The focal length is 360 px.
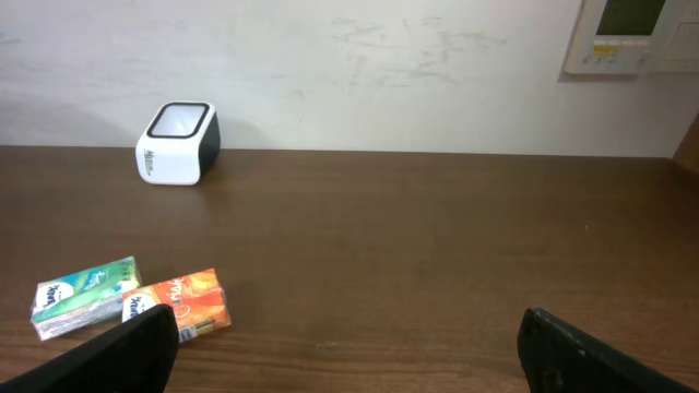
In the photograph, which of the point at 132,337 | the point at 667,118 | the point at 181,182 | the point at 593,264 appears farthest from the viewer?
the point at 667,118

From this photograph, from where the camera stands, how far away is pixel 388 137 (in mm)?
622

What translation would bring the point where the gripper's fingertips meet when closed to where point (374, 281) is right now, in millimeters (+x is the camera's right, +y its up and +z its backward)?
(27, -49, -253)

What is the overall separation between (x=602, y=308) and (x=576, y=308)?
0.96 inches

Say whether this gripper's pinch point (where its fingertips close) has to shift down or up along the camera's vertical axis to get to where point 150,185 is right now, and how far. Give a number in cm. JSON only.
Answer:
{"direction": "up", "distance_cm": 5.0}

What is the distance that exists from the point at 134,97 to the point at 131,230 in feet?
0.97

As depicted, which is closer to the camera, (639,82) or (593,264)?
(593,264)

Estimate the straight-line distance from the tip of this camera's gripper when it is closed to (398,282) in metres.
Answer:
0.26

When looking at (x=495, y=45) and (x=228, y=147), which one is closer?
(x=495, y=45)

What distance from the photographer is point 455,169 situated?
0.57 m

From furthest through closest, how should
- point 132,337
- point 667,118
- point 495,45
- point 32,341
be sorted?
point 667,118, point 495,45, point 32,341, point 132,337

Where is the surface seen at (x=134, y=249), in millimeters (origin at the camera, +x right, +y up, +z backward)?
(-230, -59, -384)

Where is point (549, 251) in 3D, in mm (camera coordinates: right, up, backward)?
(227, -63, -392)

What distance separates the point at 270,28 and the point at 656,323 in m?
0.58

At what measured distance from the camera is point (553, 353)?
0.08 metres

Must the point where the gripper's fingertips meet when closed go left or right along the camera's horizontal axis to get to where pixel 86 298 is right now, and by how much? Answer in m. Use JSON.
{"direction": "left", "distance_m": 0.214}

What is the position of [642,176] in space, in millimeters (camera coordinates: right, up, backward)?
(477, 30, -564)

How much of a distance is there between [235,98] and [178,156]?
158mm

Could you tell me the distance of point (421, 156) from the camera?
24.18 inches

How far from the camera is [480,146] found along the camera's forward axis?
628 mm

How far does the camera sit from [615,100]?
22.78 inches

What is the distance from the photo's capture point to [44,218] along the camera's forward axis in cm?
43.4

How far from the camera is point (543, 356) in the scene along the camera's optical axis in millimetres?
83

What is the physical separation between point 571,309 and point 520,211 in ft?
0.56

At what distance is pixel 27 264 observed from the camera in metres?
0.36

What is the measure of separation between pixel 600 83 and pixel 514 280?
416 millimetres

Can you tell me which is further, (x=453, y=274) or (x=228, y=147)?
(x=228, y=147)
